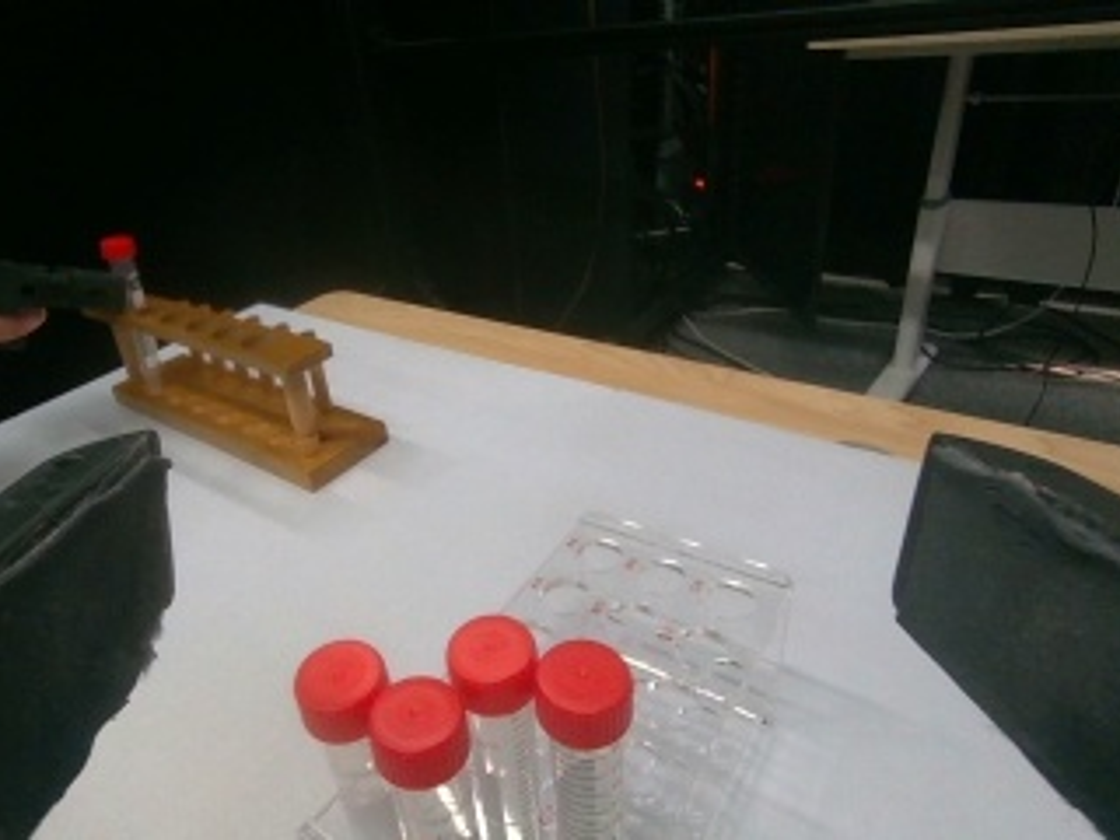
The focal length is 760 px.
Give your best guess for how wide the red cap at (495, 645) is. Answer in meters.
0.019
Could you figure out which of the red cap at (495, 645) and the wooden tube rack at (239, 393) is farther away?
wooden tube rack
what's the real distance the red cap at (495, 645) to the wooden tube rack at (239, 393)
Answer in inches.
16.7
